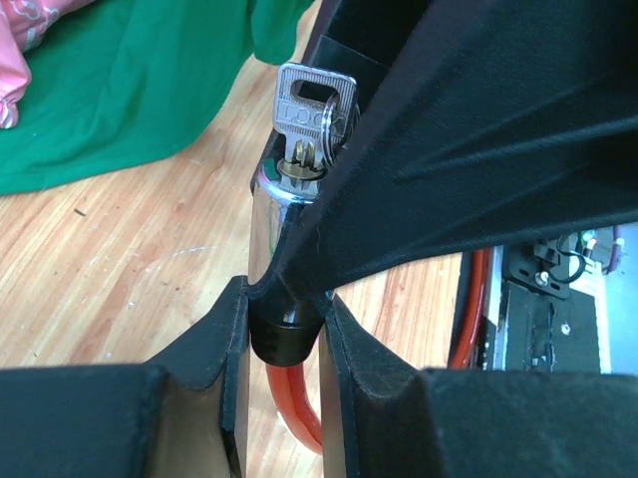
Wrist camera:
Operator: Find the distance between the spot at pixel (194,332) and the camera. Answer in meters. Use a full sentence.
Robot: The distance from the camera to the spot at pixel (194,332) is 0.099 metres.
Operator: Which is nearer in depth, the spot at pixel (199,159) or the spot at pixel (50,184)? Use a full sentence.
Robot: Comparing how far the spot at pixel (199,159) and the spot at pixel (50,184) are from the camera, the nearer is the spot at pixel (50,184).
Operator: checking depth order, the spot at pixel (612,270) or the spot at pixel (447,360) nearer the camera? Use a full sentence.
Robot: Of the two, the spot at pixel (612,270) and the spot at pixel (447,360), the one nearest the camera is the spot at pixel (447,360).
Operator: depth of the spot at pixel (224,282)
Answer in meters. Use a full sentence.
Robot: The distance from the camera to the spot at pixel (224,282) is 0.343 metres.
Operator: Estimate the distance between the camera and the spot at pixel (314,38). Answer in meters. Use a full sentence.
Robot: The depth of the spot at pixel (314,38) is 0.101 metres.
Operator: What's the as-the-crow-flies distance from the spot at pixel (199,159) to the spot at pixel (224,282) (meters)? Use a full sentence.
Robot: Taking depth into account, the spot at pixel (199,159) and the spot at pixel (224,282) are 0.123 metres apart.
